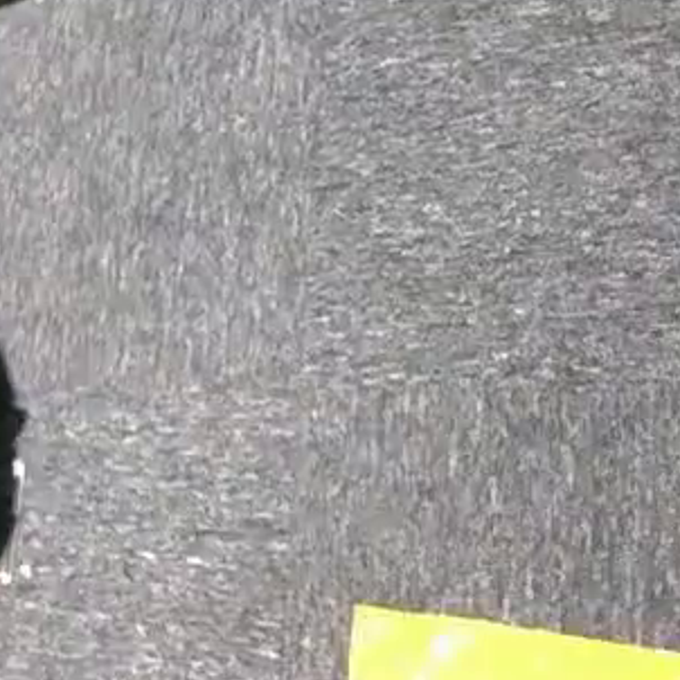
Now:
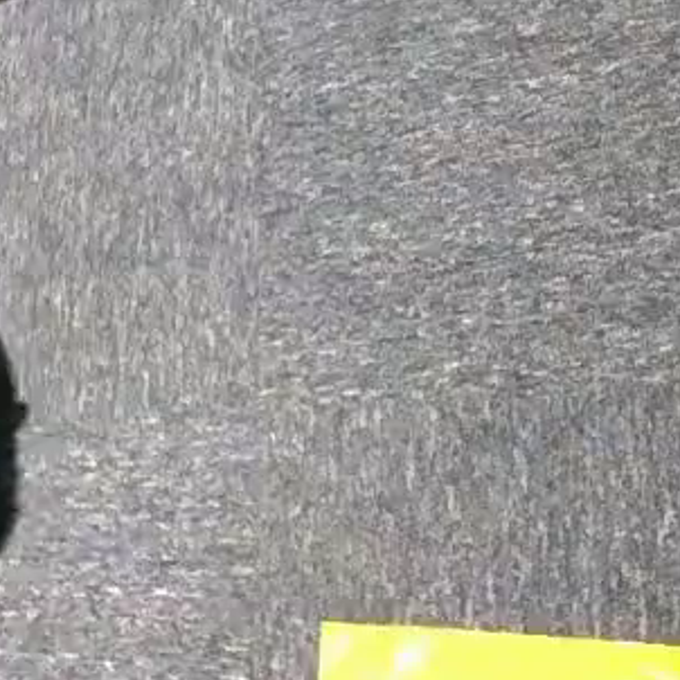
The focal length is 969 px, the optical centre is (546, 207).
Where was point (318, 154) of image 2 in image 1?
[375, 130]
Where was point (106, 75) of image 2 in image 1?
[163, 36]
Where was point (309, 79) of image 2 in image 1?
[369, 54]
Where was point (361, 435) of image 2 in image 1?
[404, 420]
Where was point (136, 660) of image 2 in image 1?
[167, 626]
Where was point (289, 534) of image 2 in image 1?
[326, 514]
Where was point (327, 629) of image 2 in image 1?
[360, 612]
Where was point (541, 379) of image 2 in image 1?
[593, 376]
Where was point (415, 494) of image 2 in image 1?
[457, 483]
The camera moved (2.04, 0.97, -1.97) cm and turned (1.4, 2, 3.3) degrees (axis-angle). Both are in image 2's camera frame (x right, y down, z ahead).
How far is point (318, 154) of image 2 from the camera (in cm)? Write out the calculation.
In image 1: (375, 130)
Lens distortion: small
Without the rotation = (375, 130) rotated by (-1.4, -2, -3.3) degrees = (337, 164)
Disparity in x = 337 - 318 = 19 px
Pixels from centre = 337 - 546 = -209 px
Depth = (focal length * move right - pixels from centre * move ahead) / disparity = (969 * 2.04 - (-209) * (-1.97)) / 19 = (1976.76 - 411.73) / 19 = 1565.03 / 19 = 82.4 cm
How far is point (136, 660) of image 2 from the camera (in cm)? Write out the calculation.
In image 1: (167, 626)
Lens distortion: small
Without the rotation = (167, 626) rotated by (-1.4, -2, -3.3) degrees = (149, 683)
Disparity in y = 683 - 660 = 23 px
Pixels from centre = 683 - 207 = 476 px
Depth = (focal length * move down - pixels from centre * move ahead) / disparity = (969 * 0.97 - 476 * (-1.97)) / 23 = (939.93 - (-937.72)) / 23 = 1877.65 / 23 = 81.6 cm
